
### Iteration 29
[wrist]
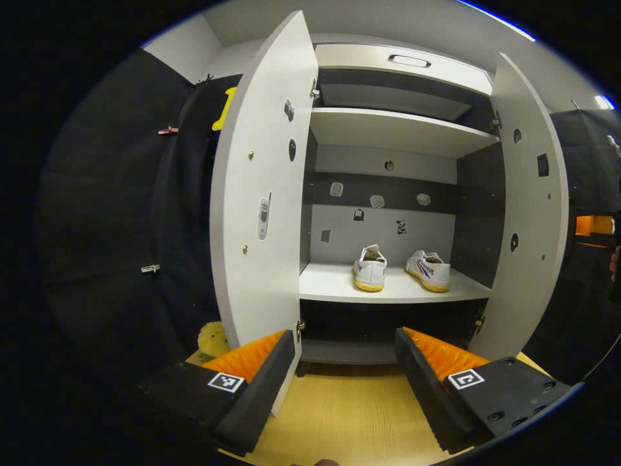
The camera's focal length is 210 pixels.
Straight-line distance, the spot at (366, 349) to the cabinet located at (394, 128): 25.5 inches.
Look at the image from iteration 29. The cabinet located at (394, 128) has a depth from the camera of 17.1 inches.
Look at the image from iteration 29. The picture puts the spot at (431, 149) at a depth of 20.9 inches.

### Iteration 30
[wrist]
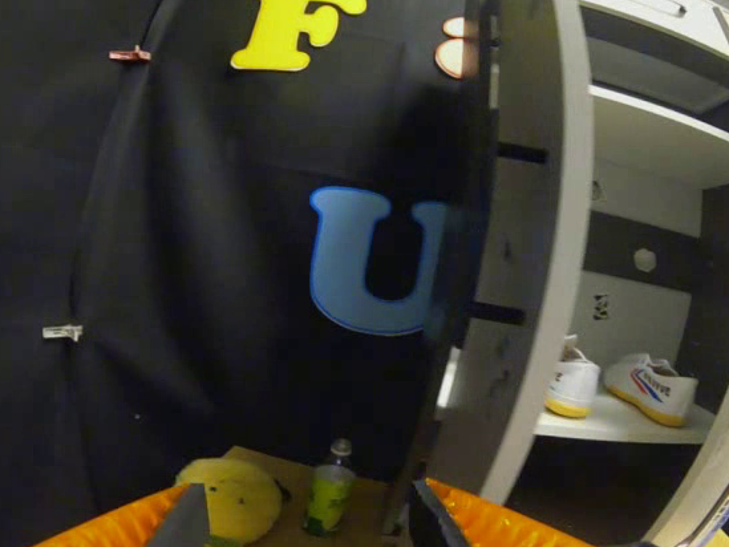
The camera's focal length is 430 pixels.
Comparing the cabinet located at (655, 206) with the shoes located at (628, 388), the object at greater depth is the cabinet.

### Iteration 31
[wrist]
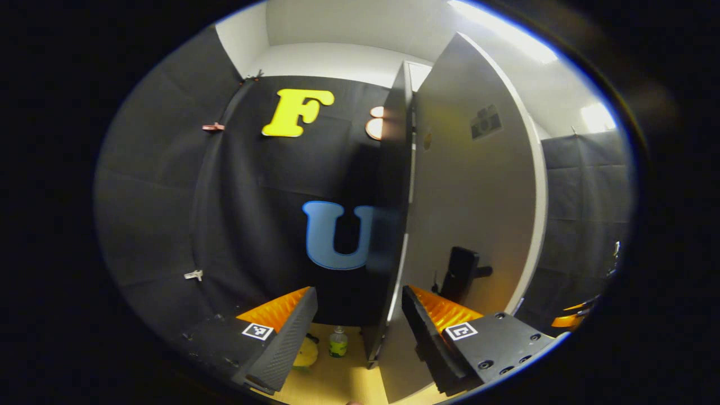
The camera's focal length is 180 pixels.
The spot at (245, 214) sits 24.7 inches from the camera.

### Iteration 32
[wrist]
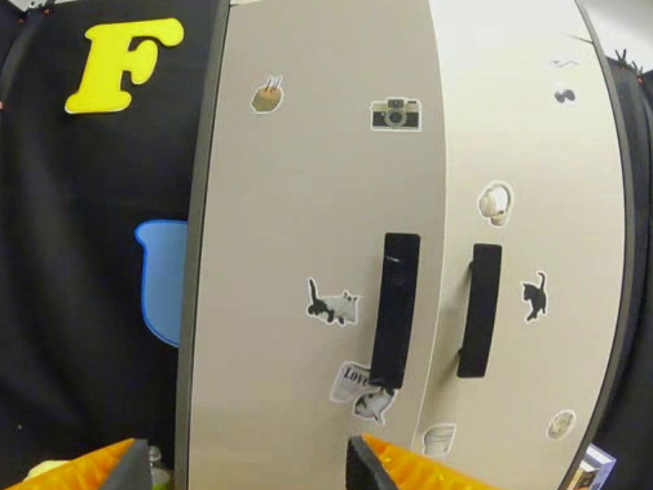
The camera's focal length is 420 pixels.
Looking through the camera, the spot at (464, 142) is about 16.4 inches away.

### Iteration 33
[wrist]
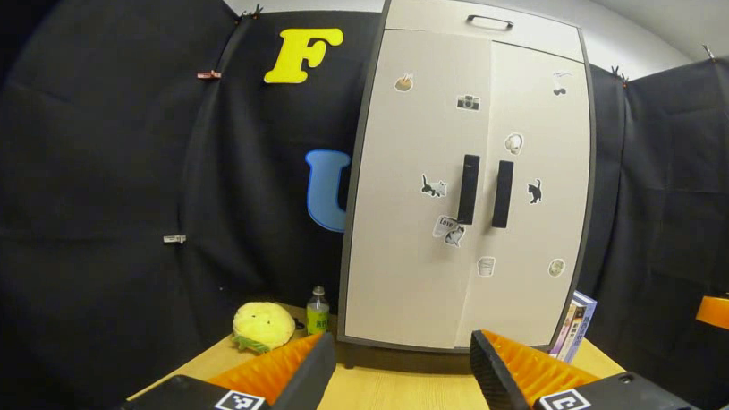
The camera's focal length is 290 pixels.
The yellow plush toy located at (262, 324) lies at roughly 26.9 inches from the camera.
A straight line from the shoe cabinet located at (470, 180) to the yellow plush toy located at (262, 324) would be 26.2 inches long.
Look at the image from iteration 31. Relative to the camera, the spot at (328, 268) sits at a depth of 25.6 inches.
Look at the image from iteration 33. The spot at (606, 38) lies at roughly 30.4 inches from the camera.
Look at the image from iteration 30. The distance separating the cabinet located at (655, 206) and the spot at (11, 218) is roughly 48.7 inches.
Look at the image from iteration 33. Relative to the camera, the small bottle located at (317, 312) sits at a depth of 29.4 inches.
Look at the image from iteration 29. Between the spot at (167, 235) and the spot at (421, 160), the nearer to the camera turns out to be the spot at (421, 160).
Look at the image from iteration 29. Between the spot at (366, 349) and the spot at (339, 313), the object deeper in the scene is the spot at (339, 313).
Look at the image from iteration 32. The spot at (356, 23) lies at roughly 15.9 inches from the camera.
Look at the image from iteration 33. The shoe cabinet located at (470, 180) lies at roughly 20.0 inches from the camera.
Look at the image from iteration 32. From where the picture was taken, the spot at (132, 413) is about 30.6 inches away.
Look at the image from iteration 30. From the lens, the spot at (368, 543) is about 21.8 inches away.
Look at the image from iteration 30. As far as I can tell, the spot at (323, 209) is 31.0 inches from the camera.
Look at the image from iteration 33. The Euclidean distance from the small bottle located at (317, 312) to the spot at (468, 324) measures 16.3 inches.
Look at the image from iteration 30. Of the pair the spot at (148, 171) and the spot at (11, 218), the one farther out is the spot at (148, 171).
